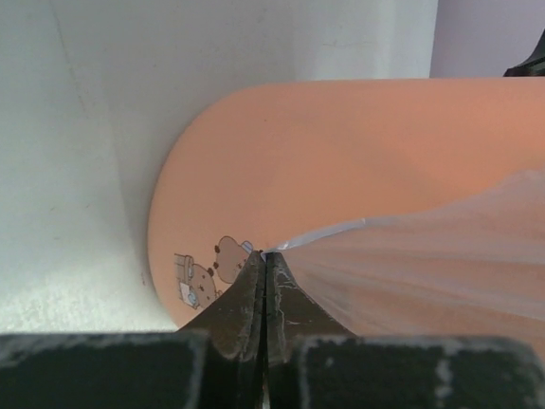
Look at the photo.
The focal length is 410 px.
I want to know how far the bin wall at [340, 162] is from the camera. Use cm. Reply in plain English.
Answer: The distance between the lens and the bin wall at [340, 162] is 18.1 centimetres.
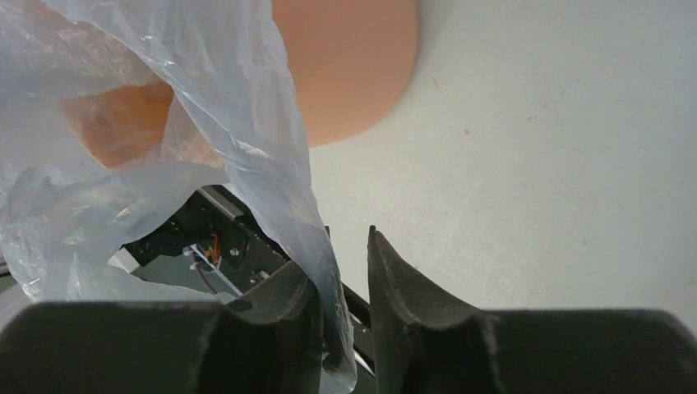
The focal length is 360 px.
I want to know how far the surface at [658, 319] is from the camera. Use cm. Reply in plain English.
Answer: The distance between the lens and the surface at [658, 319] is 3.3 centimetres.
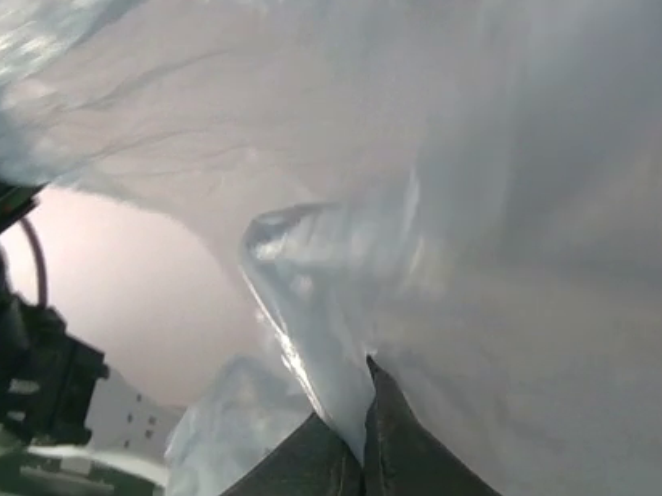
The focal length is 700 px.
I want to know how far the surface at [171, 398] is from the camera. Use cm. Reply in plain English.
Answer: The distance between the lens and the surface at [171, 398] is 90.5 centimetres.
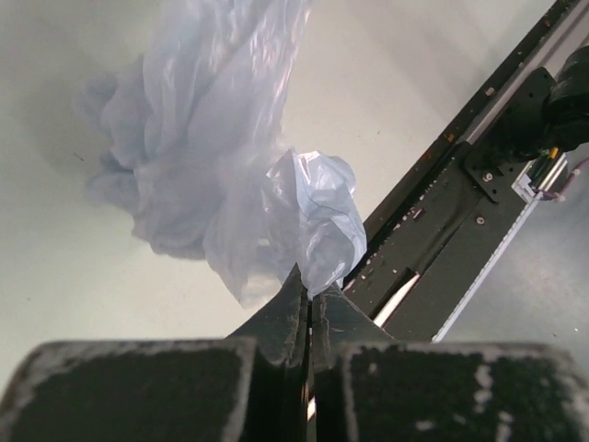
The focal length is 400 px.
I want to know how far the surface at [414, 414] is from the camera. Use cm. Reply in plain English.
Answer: The distance between the lens and the surface at [414, 414] is 2.9 centimetres.
